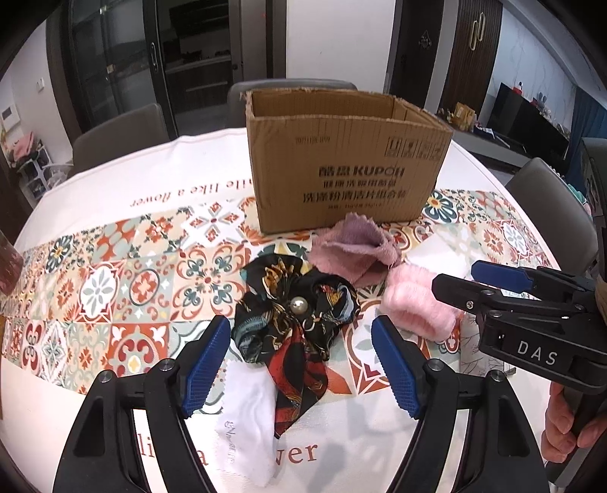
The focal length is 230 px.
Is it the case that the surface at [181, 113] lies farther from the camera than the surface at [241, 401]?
Yes.

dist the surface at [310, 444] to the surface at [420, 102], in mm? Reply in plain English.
Straight line: 3133 mm.

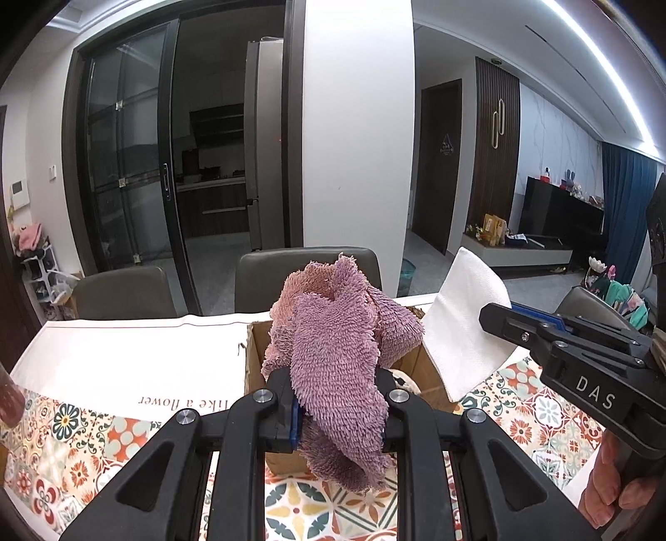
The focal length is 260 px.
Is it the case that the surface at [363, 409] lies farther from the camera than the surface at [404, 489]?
Yes.

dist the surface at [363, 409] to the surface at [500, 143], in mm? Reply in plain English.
Straight line: 2854 mm.

